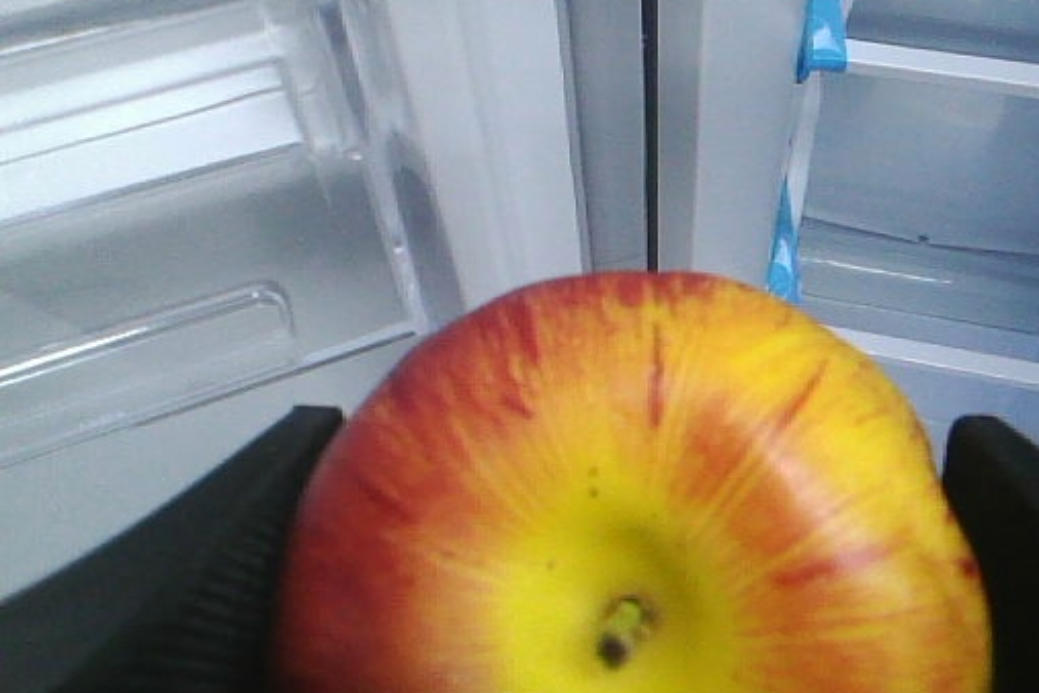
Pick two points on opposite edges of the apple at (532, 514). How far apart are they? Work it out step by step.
True size: about 6.1 cm
Edge pixels: (298, 514), (951, 514)
Size in the image = 951 - 298 = 653 px
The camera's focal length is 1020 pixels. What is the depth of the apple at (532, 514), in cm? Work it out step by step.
Distance from the camera = focal length * true size / size in the image = 1020 * 6.1 / 653 = 9.5 cm
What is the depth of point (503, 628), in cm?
8.6
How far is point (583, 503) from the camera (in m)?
0.090
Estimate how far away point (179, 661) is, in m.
0.078
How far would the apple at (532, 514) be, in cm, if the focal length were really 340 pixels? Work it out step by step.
Distance from the camera = focal length * true size / size in the image = 340 * 6.1 / 653 = 3.2 cm
